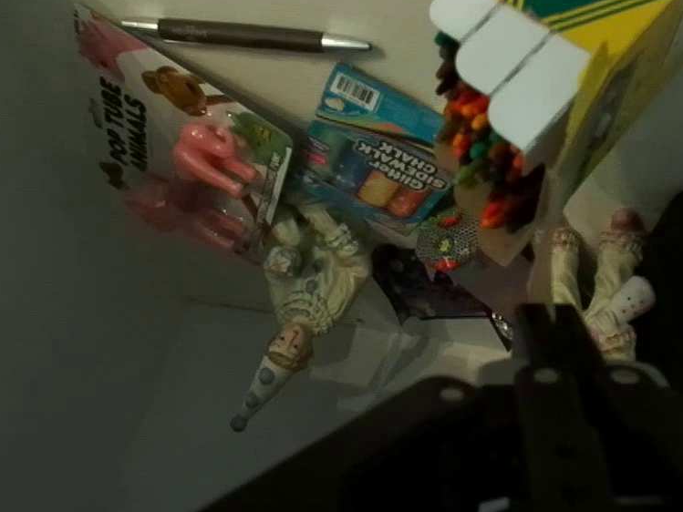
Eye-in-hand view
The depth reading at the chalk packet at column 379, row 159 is 382 millimeters.
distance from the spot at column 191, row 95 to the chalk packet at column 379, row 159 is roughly 113 millimeters
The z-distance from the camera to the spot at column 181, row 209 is 462 millimeters.
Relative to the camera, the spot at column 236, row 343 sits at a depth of 687 millimeters.
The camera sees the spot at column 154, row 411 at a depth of 668 millimeters.
